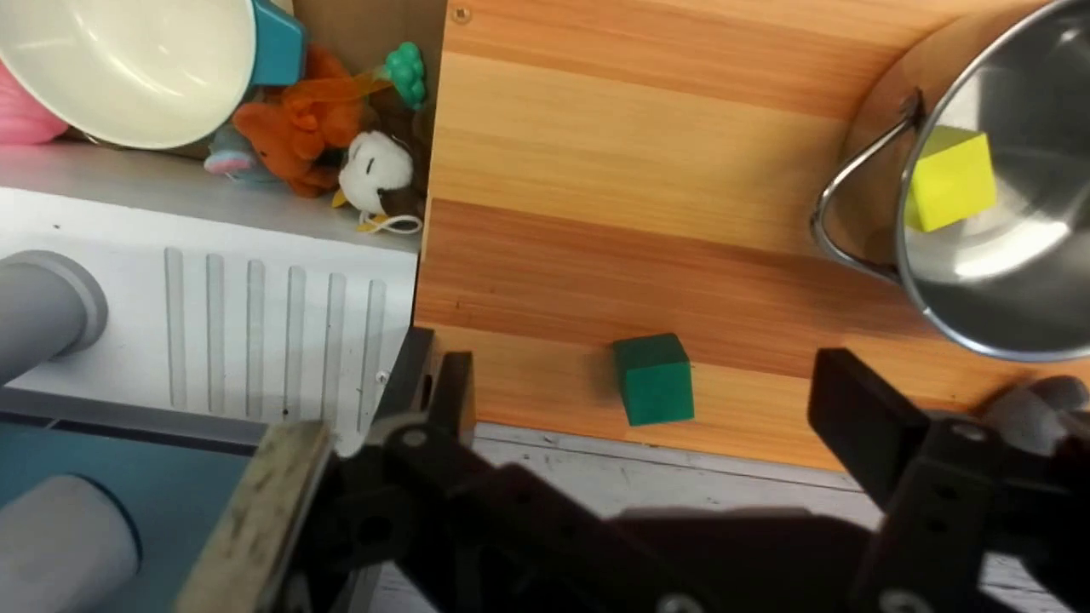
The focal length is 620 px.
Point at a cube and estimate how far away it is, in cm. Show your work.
Position in the image: (656, 387)
Opposite edges: (648, 337), (660, 423)
Span in pixels = √((660 − 648)² + (423 − 337)²) = 87 px
True span ≈ 4.0 cm
Depth = focal length × true span / span in pixels = 620 × 4.0 / 87 = 28.5 cm
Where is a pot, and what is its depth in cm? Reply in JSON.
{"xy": [878, 128], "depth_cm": 23.2}
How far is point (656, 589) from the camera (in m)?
0.070
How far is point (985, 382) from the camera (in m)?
0.306
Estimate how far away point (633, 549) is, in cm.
7.6
